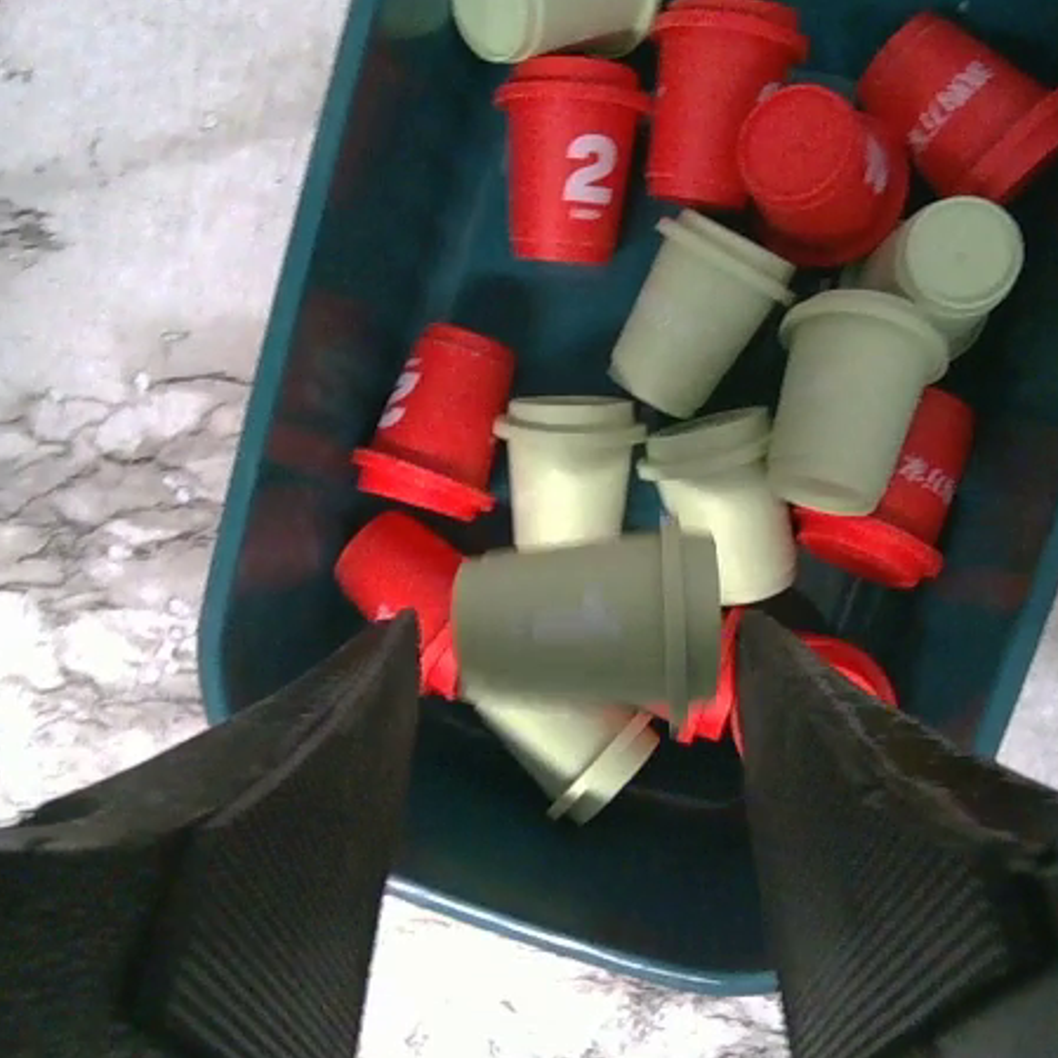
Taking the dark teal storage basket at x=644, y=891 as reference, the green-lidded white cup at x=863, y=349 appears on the right side in the photo.
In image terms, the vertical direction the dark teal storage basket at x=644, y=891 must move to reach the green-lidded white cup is up.
